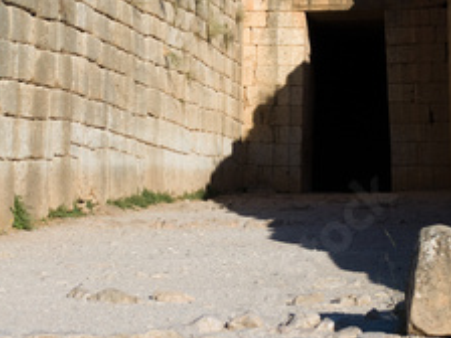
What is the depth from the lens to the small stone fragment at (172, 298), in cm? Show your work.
Opposite edges: (149, 297), (194, 297)
Actual size parallel to the image plane ≈ 27.0 cm
Size in pixels = 194 − 149 = 45 px
Focal length ≈ 930 px
Depth = focal length × actual size / size in pixels = 930 × 27.0 / 45 = 558.0 cm
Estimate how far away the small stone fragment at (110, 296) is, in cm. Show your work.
Opposite edges: (90, 294), (138, 300)
Actual size parallel to the image plane ≈ 29.0 cm
Size in pixels = √((138 − 90)² + (300 − 294)²) = 48 px
Depth = focal length × actual size / size in pixels = 930 × 29.0 / 48 = 561.9 cm
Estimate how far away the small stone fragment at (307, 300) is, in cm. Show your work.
Opposite edges: (288, 303), (325, 297)
Actual size parallel to the image plane ≈ 22.1 cm
Size in pixels = √((325 − 288)² + (303 − 297)²) = 37 px
Depth = focal length × actual size / size in pixels = 930 × 22.1 / 37 = 555.5 cm
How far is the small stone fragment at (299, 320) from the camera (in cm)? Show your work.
Opposite edges: (285, 321), (321, 321)
Actual size parallel to the image plane ≈ 18.1 cm
Size in pixels = 321 − 285 = 36 px
Depth = focal length × actual size / size in pixels = 930 × 18.1 / 36 = 467.6 cm
